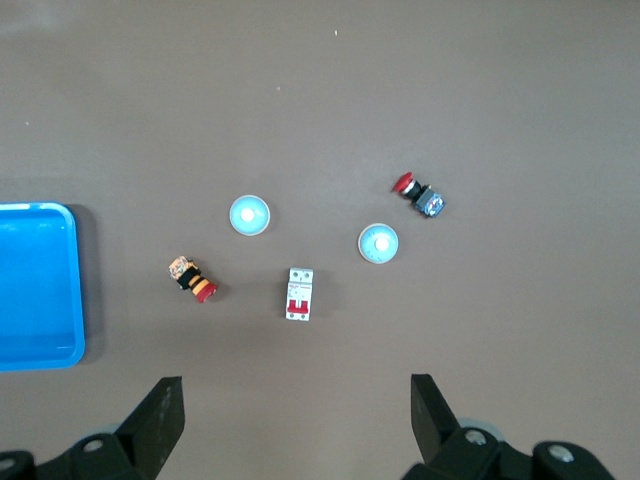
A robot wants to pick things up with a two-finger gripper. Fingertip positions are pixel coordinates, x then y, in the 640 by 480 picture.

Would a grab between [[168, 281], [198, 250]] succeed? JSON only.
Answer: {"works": true}

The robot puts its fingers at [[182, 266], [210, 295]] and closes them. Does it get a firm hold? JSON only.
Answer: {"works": false, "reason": "finger_hits_object"}

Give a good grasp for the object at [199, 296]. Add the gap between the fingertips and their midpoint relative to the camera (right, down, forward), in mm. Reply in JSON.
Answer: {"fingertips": [[180, 297], [210, 259]], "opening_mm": 81, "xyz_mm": [-205, 60, 625]}

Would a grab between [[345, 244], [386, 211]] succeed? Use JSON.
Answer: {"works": false, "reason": "slips"}

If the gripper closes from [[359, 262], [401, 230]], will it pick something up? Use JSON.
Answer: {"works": true}

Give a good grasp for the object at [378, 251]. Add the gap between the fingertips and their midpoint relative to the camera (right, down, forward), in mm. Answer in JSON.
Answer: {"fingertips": [[367, 265], [387, 219]], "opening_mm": 80, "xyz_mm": [88, 2, 623]}

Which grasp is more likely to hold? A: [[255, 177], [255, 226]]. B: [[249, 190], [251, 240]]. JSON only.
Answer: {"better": "B", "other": "finger_hits_object"}

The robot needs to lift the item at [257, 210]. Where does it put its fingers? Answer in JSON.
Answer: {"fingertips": [[251, 239], [252, 190]]}

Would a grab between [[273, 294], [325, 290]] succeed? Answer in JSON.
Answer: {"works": true}

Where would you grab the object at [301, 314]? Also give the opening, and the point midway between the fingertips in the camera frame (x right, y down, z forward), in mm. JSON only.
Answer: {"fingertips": [[282, 291], [317, 295]], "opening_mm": 54, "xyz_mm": [-35, 80, 601]}

